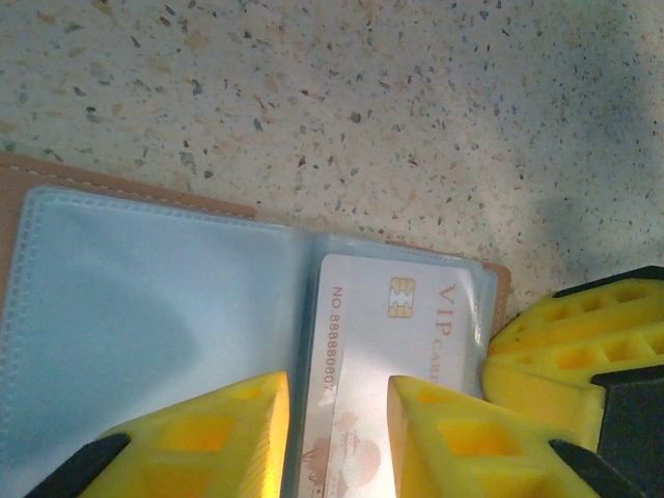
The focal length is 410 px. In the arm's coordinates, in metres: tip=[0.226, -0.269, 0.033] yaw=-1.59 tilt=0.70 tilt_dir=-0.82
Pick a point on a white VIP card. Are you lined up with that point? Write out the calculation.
White VIP card: pixel (390, 316)
Spot straight below the gripper: (303, 375)
Gap right in the picture: about 0.027 m
Gap up in the picture: about 0.014 m
Picture right, in the arm's axes = (cos(yaw), sin(yaw)) = (cos(-1.59), sin(-1.59)) = (-0.019, -1.000)
Picture up, in the arm's axes = (-sin(yaw), cos(yaw)) = (1.000, -0.019)
Move = gap right * picture right + gap up * picture up = 0.027 * (-0.019, -1.000) + 0.014 * (1.000, -0.019) = (0.013, -0.027) m
New position = tip + move = (0.226, -0.269) + (0.013, -0.027) = (0.239, -0.296) m
Length of the move = sqrt(0.013^2 + (-0.027)^2) = 0.030 m
Lined up (within 0.02 m)? 0.030 >= 0.02, so no
